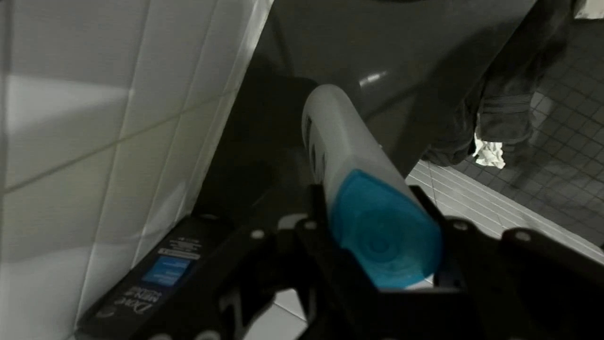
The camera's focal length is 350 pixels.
(1) Is the white bottle at pixel (347, 136) more remote from the camera than the black Dove bottle at pixel (151, 278)?
Options: Yes | No
Solution: No
(2) Tell me how far into the scene pixel (50, 84) sits, measured from the camera.
Options: 158 mm | 278 mm | 90 mm
Solution: 158 mm
(3) Which is the more distant of pixel (549, 93) and the translucent blue cap at pixel (381, 231)?
Options: pixel (549, 93) | the translucent blue cap at pixel (381, 231)
Solution: pixel (549, 93)
(4) Depth reading at pixel (405, 186)?
Options: 228 mm | 154 mm | 71 mm | 104 mm
Solution: 154 mm
(5) Measure pixel (50, 84) to pixel (92, 113), straight line.
Options: 15 mm | 38 mm | 24 mm
Solution: 38 mm
(6) Distance from camera to pixel (71, 320): does it exceed 600 mm?
Options: Yes | No
Solution: No
(7) If I'm looking through this camera, how far away is pixel (138, 270)?
Options: 390 mm | 1085 mm | 651 mm
Solution: 390 mm
(8) Say how far the translucent blue cap at pixel (381, 231) is from the white bottle at pixel (347, 136).
Options: 75 mm | 16 mm | 7 mm | 35 mm
Solution: 75 mm
